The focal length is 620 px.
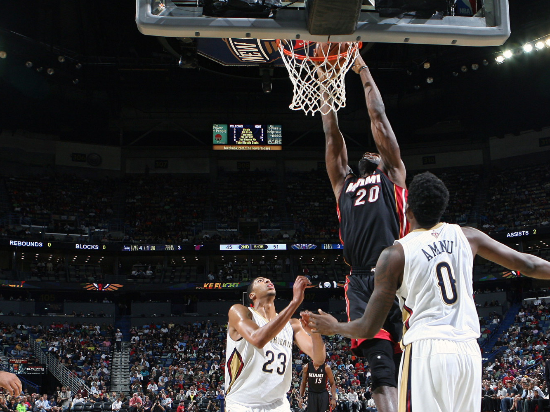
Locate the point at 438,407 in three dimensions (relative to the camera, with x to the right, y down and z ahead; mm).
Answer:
(830, 1023, 3088)

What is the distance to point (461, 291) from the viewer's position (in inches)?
130

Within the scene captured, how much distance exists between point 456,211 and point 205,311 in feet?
49.6

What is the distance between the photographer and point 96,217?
115ft

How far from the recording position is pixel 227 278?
32938 millimetres

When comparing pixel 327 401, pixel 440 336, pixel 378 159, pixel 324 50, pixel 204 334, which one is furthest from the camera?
pixel 204 334

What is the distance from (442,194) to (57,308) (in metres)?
31.8

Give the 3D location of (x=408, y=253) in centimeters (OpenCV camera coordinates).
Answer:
(73, 26, 332)

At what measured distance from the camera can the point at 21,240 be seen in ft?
103

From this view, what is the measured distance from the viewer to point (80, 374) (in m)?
26.3

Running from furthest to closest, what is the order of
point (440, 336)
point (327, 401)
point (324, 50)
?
point (327, 401) → point (324, 50) → point (440, 336)

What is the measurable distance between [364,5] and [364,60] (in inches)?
933

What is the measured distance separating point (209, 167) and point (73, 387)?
53.3 ft

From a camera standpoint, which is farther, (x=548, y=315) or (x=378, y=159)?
(x=548, y=315)

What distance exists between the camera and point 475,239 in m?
3.53

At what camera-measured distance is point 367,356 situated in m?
4.26

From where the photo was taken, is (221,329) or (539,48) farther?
(221,329)

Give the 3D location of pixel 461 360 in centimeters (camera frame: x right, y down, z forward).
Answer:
(96, 80, 314)

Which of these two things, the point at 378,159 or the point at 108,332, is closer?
the point at 378,159

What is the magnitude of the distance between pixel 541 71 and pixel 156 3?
29279mm

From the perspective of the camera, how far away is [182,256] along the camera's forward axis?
3632 centimetres

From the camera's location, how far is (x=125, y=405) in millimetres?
21398

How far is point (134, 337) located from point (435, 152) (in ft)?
65.9
